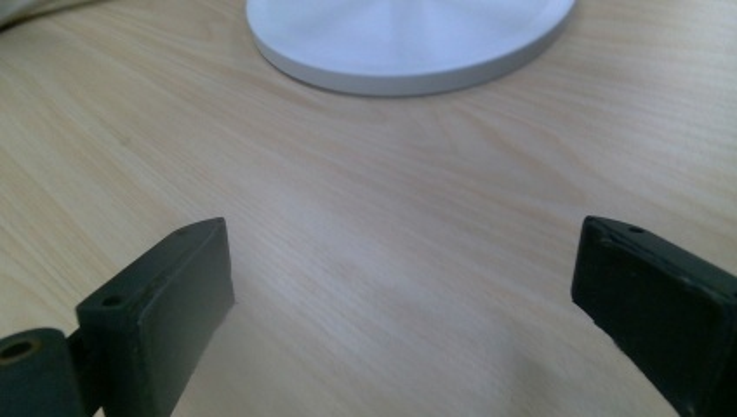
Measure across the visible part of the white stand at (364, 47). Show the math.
True span ≈ 15.7 cm
Endpoints: (259, 47), (544, 47)
Span in pixels = 544 − 259 = 285 px
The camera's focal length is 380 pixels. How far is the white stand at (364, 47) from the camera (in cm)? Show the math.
Depth = focal length × true span ÷ span in pixels = 380 × 15.7 ÷ 285 = 20.9 cm
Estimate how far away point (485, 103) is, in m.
0.185
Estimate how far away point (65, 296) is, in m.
0.151
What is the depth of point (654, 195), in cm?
14.7
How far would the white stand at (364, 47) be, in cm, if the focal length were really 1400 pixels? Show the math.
Depth = focal length × true span ÷ span in pixels = 1400 × 15.7 ÷ 285 = 77.1 cm
